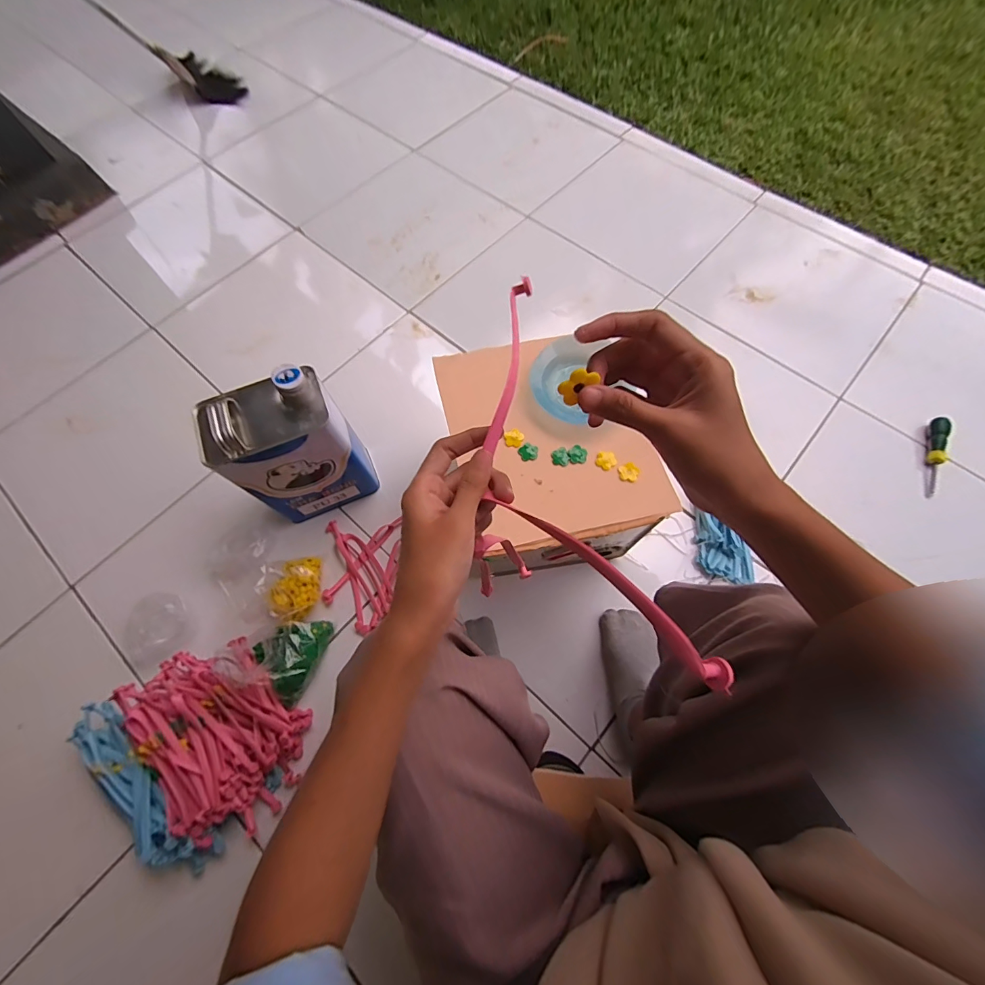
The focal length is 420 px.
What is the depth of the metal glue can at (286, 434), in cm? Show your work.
Edge pixels: (206, 467), (341, 413)
Actual size ≈ 22.7 cm
Apparent size = √((341 - 206)² + (467 - 413)²) = 145 px
Distance = focal length × actual size / apparent size = 420 × 22.7 / 145 = 65.8 cm
